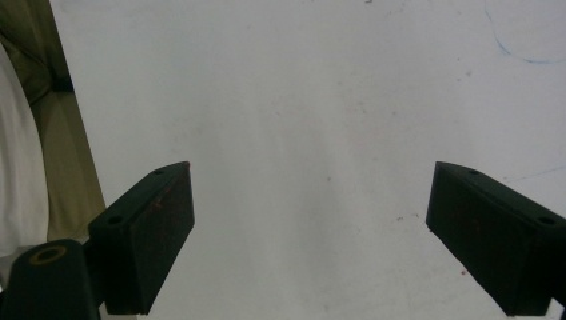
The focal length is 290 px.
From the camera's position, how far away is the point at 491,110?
0.20m

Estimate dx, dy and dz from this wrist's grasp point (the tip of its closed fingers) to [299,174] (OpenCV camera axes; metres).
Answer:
(0.004, 0.004, 0.097)

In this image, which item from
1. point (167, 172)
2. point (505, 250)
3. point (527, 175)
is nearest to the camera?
point (505, 250)

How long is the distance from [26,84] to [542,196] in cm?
48.9

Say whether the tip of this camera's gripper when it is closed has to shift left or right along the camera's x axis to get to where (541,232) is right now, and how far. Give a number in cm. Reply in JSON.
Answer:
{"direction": "right", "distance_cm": 4.6}

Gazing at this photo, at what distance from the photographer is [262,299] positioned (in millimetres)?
211

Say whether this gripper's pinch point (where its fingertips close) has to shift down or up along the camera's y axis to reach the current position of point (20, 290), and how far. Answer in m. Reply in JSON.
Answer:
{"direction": "down", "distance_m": 0.017}

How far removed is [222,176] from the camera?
212 millimetres

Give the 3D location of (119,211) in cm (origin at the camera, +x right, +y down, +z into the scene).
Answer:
(-3.8, 1.2, 6.8)

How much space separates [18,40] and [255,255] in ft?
1.21

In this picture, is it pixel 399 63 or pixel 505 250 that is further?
pixel 399 63

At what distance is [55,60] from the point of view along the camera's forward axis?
36.4 centimetres

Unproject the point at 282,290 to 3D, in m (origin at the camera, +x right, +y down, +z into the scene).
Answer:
(0.000, 0.095, 0.211)

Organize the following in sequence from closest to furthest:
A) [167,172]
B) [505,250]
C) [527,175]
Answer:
[505,250] < [167,172] < [527,175]

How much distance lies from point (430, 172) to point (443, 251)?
0.06 m

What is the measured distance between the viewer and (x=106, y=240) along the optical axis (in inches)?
2.44

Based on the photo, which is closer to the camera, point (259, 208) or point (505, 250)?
point (505, 250)

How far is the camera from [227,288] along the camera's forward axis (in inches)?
8.38

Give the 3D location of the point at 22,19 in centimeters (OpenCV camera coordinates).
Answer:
(-29.2, -15.8, 32.4)

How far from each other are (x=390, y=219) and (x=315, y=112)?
0.09m

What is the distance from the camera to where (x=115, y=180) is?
0.712ft

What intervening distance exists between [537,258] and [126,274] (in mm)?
90

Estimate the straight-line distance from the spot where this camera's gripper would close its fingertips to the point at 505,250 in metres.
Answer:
0.06

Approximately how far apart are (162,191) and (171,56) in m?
0.17

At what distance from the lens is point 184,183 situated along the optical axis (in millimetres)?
93

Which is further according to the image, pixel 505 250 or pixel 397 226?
pixel 397 226

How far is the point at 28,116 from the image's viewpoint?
11.72 inches
